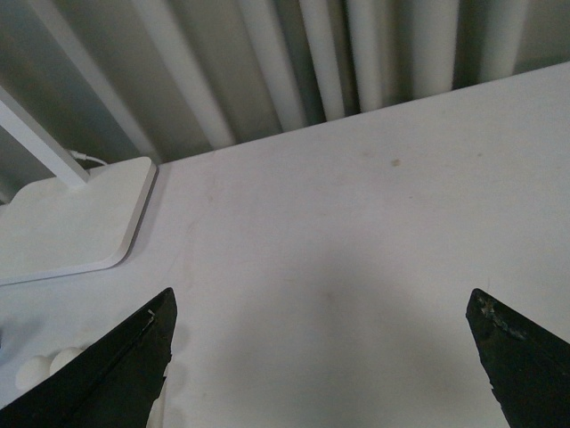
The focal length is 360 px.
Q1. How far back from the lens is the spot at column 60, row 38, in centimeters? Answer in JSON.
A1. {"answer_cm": 36.2}

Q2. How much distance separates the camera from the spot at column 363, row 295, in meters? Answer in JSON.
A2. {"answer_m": 0.263}

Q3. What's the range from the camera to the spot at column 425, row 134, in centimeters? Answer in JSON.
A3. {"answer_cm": 37.3}

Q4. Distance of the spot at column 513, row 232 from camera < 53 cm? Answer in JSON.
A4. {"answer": true}

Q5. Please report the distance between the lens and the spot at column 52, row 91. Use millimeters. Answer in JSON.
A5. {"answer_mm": 435}

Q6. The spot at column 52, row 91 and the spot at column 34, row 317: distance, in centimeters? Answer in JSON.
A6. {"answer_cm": 27.4}

